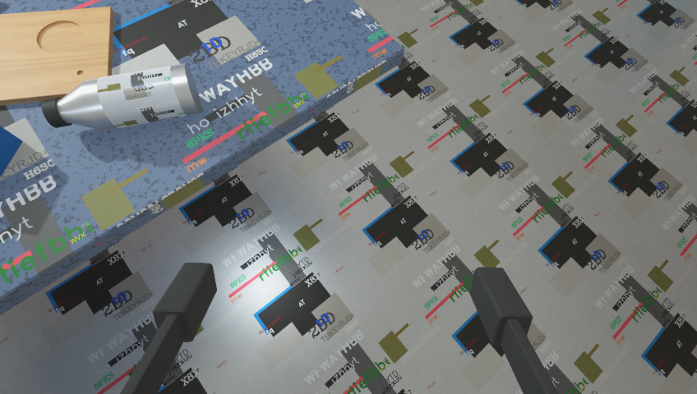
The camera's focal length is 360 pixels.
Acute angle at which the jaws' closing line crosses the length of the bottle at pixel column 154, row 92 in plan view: 17 degrees
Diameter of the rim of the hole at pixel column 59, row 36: 5cm
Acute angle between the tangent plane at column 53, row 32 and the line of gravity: 90 degrees
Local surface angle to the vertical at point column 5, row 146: 0 degrees
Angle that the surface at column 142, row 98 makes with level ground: 43 degrees
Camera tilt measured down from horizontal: 68 degrees
